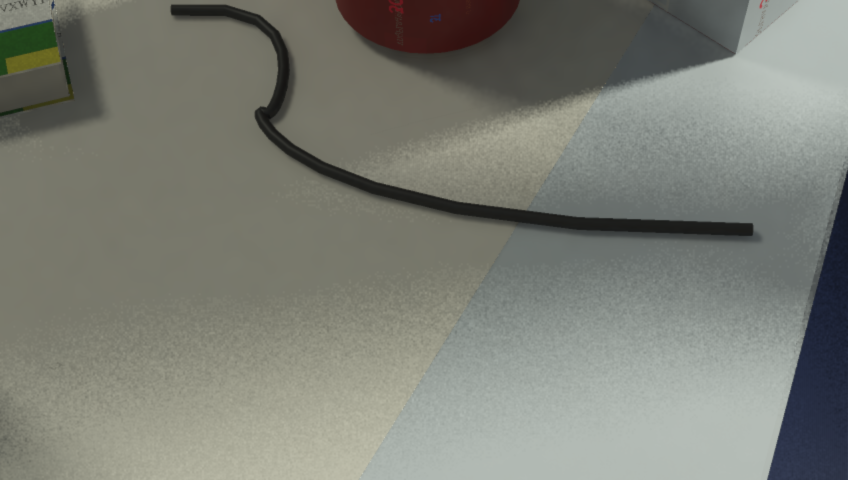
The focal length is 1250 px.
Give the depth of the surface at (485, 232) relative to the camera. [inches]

16.9 inches

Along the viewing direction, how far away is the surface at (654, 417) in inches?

15.2 inches

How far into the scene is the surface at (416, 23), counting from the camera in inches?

18.0 inches

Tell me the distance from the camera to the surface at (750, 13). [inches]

18.1 inches

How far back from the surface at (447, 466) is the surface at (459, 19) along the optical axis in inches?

3.2 inches

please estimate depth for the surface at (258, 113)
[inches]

18.0 inches

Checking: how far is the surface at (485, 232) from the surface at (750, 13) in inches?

5.2 inches

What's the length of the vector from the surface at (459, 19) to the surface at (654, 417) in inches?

6.5 inches

